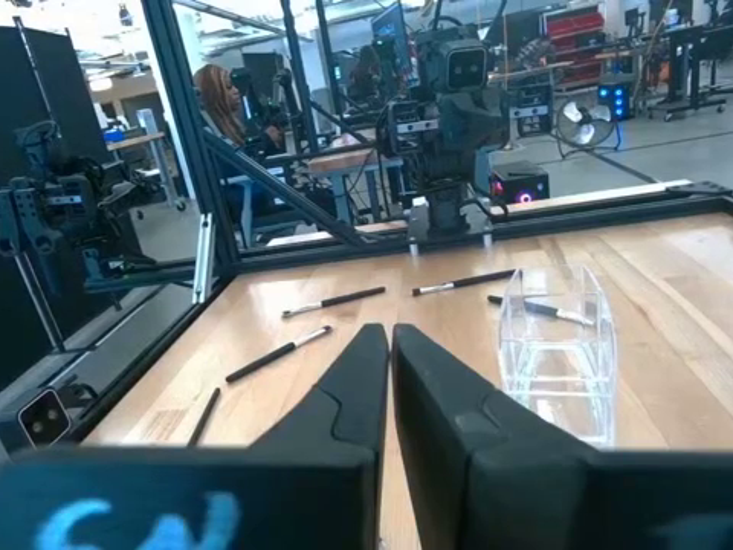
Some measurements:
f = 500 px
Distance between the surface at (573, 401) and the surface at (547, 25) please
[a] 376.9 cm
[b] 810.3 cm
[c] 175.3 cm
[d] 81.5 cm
a
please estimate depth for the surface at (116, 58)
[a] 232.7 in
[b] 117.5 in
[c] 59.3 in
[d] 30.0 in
b
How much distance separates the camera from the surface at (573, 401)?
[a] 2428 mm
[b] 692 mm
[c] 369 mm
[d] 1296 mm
c
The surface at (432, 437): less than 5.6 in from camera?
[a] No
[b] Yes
b
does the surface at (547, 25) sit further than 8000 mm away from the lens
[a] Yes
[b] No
b
